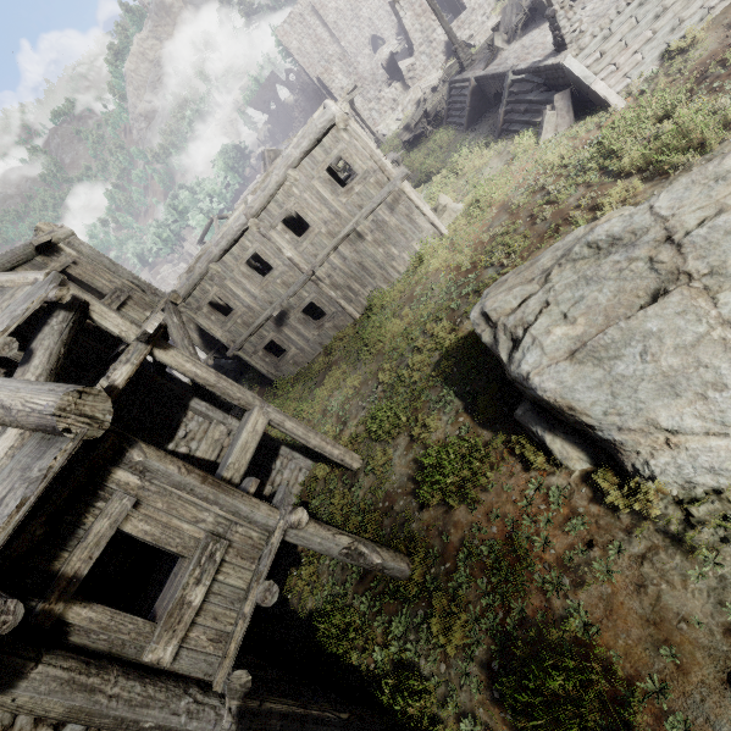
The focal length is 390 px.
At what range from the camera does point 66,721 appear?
12.1 ft

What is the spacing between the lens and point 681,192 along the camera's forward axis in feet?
17.2

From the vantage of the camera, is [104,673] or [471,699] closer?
[104,673]

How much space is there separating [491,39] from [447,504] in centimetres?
2249

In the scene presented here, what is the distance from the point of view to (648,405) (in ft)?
16.8

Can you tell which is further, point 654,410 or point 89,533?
point 654,410

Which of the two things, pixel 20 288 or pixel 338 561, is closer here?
pixel 20 288

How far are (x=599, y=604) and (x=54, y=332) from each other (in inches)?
359

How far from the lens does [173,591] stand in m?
4.68

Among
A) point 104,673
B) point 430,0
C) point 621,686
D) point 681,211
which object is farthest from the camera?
point 430,0

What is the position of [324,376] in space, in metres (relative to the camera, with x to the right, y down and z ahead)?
(-1.59, 0.43, 14.96)

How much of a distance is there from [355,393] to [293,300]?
5.25m

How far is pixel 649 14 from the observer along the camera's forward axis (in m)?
11.4

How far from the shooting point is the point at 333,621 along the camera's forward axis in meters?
7.41

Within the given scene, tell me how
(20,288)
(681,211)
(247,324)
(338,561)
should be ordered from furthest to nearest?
(247,324) → (338,561) → (20,288) → (681,211)

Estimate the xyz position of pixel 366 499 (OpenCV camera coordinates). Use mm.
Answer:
(28, 3204, 9287)

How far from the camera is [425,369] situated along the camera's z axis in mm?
10468

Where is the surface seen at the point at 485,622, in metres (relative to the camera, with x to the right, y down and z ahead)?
(1.81, 3.90, 5.88)

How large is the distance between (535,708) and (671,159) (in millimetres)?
10276

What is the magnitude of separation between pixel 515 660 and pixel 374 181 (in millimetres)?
13212

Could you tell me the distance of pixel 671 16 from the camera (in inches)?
442

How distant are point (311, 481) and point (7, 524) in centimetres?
832

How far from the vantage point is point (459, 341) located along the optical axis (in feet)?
33.7
